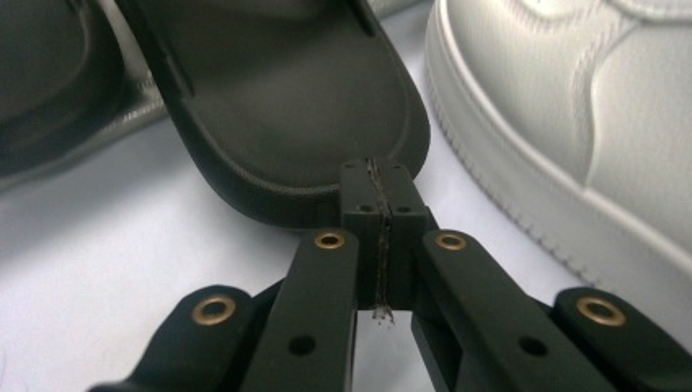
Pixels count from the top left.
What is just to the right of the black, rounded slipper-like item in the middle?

A white shoe

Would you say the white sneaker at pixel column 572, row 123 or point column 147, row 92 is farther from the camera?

Point column 147, row 92 lies farther out.

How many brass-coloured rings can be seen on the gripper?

Four brass-coloured rings

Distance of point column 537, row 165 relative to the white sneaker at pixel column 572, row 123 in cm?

I'd say 1.6cm.

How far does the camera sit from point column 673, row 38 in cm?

Its depth is about 8.8cm.

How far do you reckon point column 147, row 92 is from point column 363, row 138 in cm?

That's roughly 11.7cm.

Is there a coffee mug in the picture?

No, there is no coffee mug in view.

